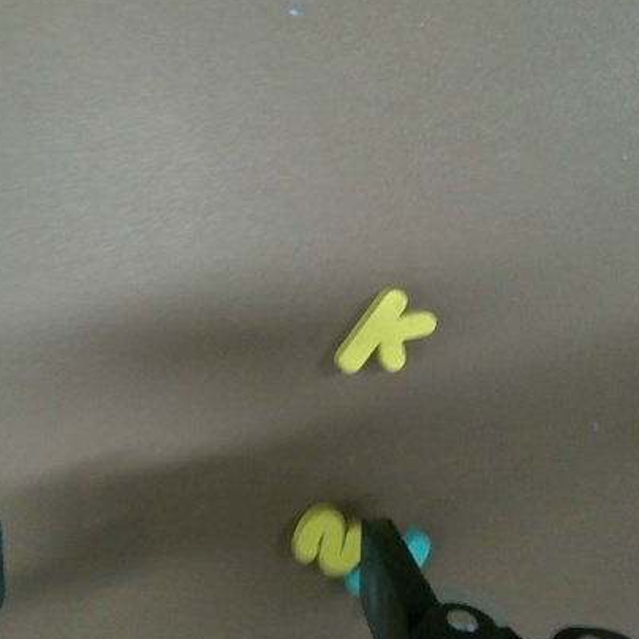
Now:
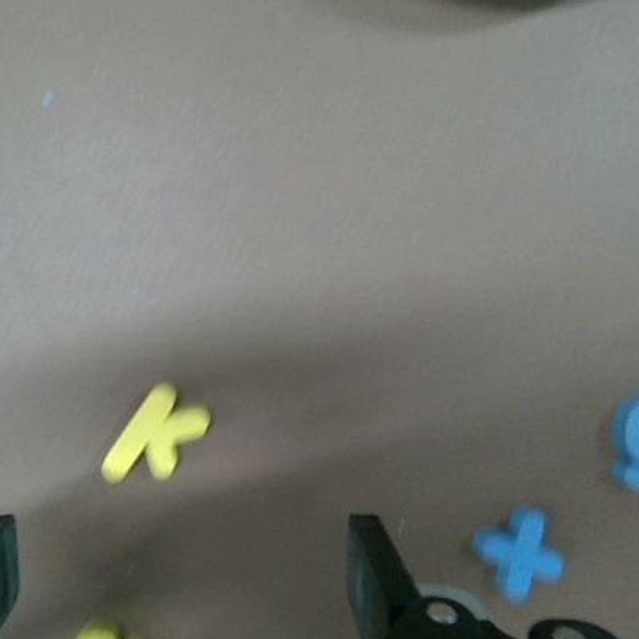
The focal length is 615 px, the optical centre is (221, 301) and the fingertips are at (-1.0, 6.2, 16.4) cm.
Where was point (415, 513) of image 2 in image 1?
[608, 416]
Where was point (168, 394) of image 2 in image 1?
[401, 295]
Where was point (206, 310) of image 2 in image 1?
[433, 220]
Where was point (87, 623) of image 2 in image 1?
[315, 504]
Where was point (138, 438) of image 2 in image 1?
[372, 335]
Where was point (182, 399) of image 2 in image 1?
[410, 302]
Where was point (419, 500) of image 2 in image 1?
[613, 405]
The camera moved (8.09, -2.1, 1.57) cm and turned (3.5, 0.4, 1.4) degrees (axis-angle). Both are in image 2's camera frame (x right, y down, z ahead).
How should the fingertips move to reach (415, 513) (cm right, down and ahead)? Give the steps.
In image 1: (608, 416)
Lens distortion: small
With the camera's turn undone = (608, 416) rotated by (-3.5, -0.4, -1.4) degrees = (610, 445)
Shift in x = 610 - 415 = 195 px
Pixels from centre = 610 - 221 = 389 px
Depth = (focal length * move right - pixels from centre * move ahead) / shift = (615 * 8.09 - 389 * 1.57) / 195 = (4975.35 - 610.73) / 195 = 4364.62 / 195 = 22.4 cm
Right of the camera = (x - centre x) * depth / focal length = (415 - 221) * 22.4 / 615 = 7.1 cm
Down from the camera = (y - centre y) * depth / focal length = (513 - 301) * 22.4 / 615 = 7.7 cm
Offset = (right, down, depth) - fingertips = (7.1, 7.7, 22.4) - (-1.0, 6.2, 16.4) = (8.1, 1.5, 6.0) cm
Would closing now pinch that exact spot? no
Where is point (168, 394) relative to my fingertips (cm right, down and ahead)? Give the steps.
In image 1: (401, 295)
Lens distortion: small
With the camera's turn undone = (401, 295) rotated by (-3.5, -0.4, -1.4) degrees = (397, 328)
Shift in x = 397 - 168 = 229 px
Pixels from centre = 397 - 221 = 176 px
Depth = (focal length * move right - pixels from centre * move ahead) / shift = (615 * 8.09 - 176 * 1.57) / 229 = (4975.35 - 276.32) / 229 = 4699.03 / 229 = 20.5 cm
Right of the camera = (x - centre x) * depth / focal length = (168 - 221) * 20.5 / 615 = -1.8 cm
Down from the camera = (y - centre y) * depth / focal length = (394 - 301) * 20.5 / 615 = 3.1 cm
Offset = (right, down, depth) - fingertips = (-1.8, 3.1, 20.5) - (-1.0, 6.2, 16.4) = (-0.8, -3.1, 4.1) cm
Would closing now pinch that exact spot? no
